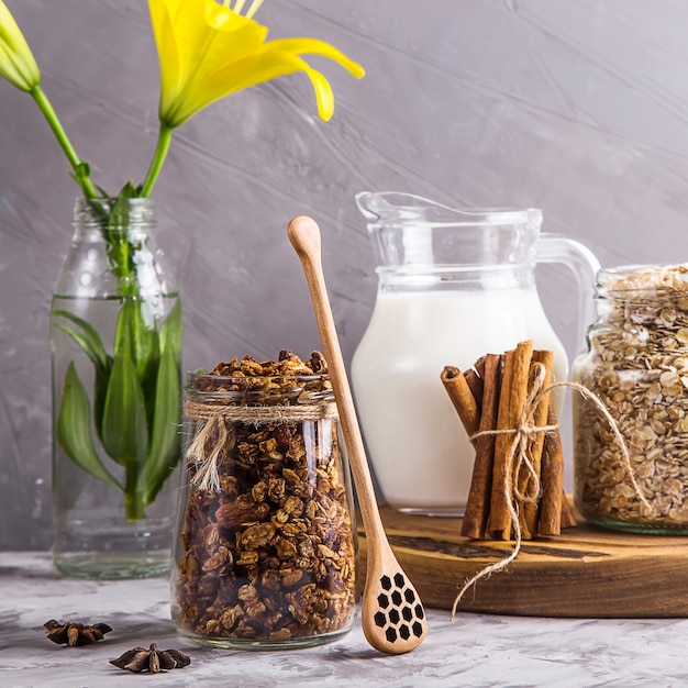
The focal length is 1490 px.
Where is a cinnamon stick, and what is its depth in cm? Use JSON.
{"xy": [506, 441], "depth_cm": 65.2}
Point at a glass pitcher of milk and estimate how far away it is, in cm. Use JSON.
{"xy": [443, 326], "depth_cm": 68.5}
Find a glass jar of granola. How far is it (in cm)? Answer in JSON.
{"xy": [264, 509], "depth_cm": 56.8}
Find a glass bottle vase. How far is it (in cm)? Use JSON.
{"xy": [113, 394], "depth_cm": 70.5}
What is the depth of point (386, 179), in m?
0.778
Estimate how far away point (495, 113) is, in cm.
77.7
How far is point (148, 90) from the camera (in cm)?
77.2
